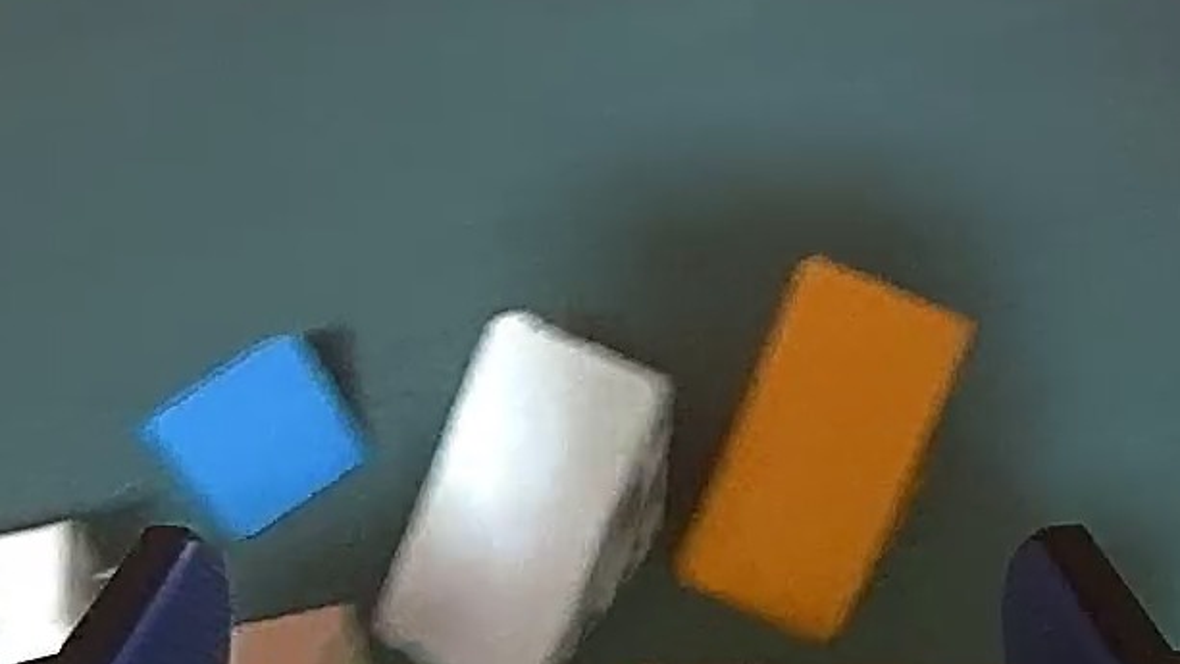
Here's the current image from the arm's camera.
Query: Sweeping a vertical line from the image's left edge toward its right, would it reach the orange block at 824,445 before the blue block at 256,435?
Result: No.
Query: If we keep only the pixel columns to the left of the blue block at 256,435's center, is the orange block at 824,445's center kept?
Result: No.
